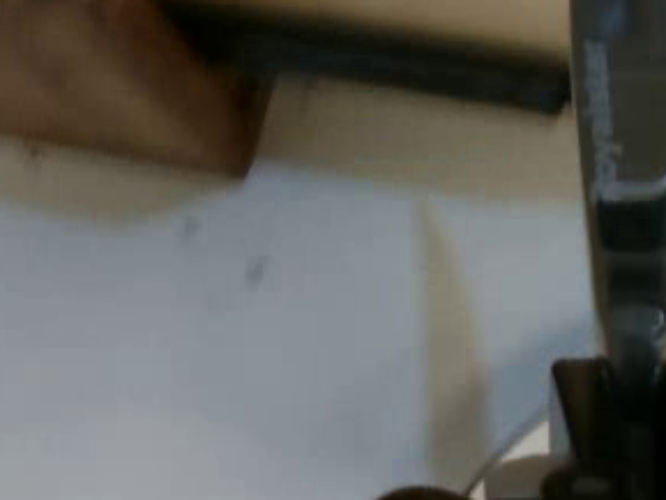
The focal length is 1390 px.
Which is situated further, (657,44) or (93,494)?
(93,494)

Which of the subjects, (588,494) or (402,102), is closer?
(588,494)

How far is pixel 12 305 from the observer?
0.463 meters

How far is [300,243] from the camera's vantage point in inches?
17.61

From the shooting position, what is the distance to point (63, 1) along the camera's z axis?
0.336 metres

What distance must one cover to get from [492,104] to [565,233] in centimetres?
6.4

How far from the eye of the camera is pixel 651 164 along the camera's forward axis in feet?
0.536

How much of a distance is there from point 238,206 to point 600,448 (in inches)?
12.16

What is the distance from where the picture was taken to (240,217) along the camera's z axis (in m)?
0.454

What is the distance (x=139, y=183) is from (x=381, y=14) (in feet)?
0.432

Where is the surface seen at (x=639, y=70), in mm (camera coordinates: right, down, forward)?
(35, -21, 158)

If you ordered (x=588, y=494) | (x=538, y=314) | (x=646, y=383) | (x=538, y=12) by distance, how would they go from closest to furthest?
1. (x=588, y=494)
2. (x=646, y=383)
3. (x=538, y=12)
4. (x=538, y=314)

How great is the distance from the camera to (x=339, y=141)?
45.4 centimetres

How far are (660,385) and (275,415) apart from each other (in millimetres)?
266

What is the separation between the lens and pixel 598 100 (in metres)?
0.161

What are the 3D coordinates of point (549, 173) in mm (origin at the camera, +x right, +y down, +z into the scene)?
(68, -24, 436)

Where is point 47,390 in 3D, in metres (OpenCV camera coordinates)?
(-0.091, 0.045, 0.452)

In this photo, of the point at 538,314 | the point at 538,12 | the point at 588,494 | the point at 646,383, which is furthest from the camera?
the point at 538,314

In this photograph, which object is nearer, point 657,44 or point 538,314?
point 657,44

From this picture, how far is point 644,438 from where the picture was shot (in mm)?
177

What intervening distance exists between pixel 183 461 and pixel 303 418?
0.130ft

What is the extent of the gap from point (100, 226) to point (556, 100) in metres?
0.167

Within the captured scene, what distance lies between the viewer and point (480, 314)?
42.8 cm
